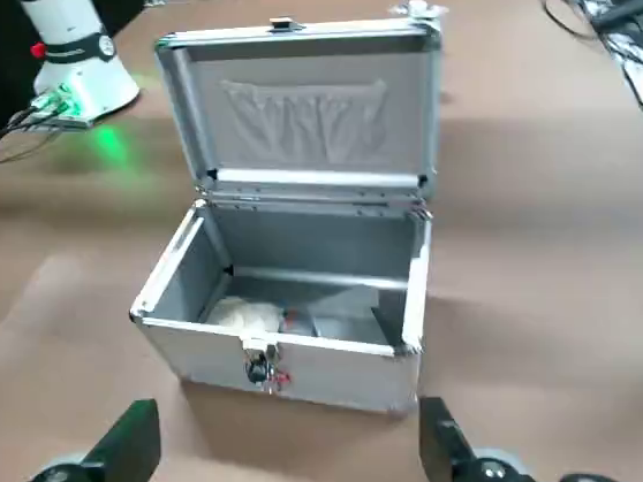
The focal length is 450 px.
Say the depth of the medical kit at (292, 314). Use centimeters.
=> 49.8 centimeters.
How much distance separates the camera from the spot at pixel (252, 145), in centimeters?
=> 45.7 centimeters.
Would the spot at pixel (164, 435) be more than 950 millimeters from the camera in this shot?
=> No.
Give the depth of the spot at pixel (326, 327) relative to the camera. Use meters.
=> 0.479 meters.
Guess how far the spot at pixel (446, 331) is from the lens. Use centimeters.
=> 46.5 centimeters.
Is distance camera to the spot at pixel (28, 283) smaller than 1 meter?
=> Yes.
